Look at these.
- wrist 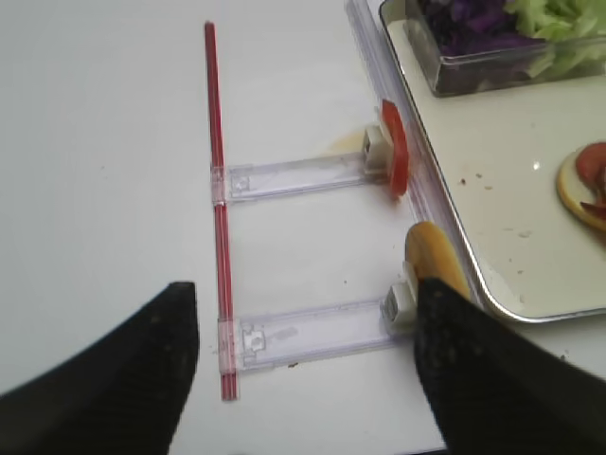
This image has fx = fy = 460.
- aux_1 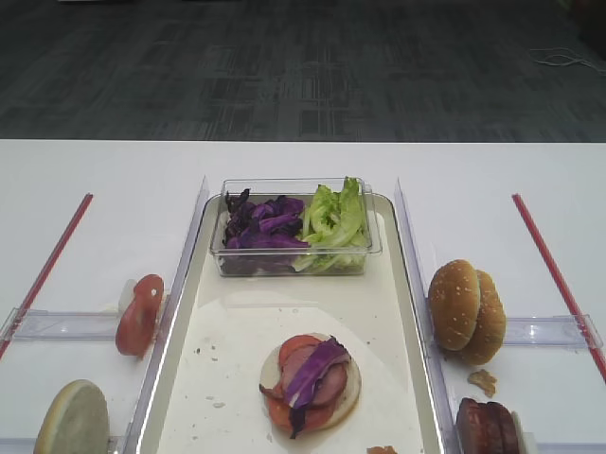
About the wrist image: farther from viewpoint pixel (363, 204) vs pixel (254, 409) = Pixel (363, 204)
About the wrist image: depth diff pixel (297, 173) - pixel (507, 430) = 341 millimeters
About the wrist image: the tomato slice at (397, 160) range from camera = 352 millimeters
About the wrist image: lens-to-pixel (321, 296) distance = 350 millimeters
